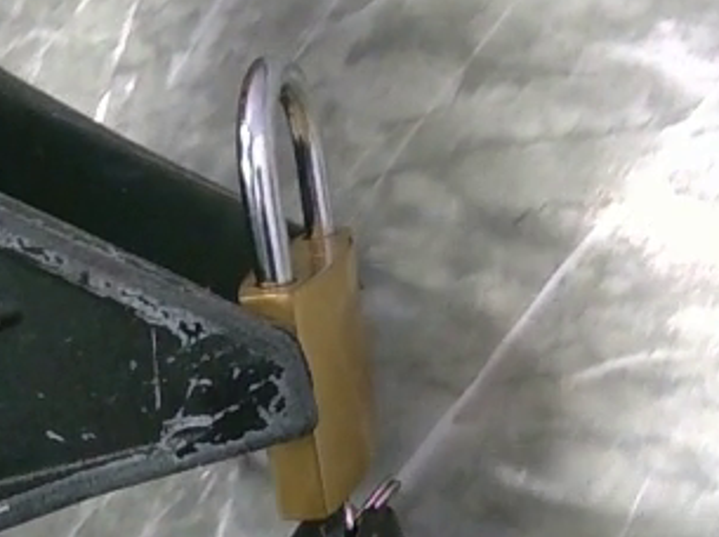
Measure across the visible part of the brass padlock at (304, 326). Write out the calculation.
True size ≈ 5.8 cm
Opposite edges: (273, 67), (327, 516)
Apparent size = √((327 - 273)² + (516 - 67)²) = 452 px
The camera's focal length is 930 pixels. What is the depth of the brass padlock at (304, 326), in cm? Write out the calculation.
Depth = focal length × true size / apparent size = 930 × 5.8 / 452 = 11.9 cm
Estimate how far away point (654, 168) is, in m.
0.138
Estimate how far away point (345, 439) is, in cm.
12.6
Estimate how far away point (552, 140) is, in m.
0.149
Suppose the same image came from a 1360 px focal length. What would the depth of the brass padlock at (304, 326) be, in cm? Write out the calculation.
Depth = focal length × true size / apparent size = 1360 × 5.8 / 452 = 17.5 cm
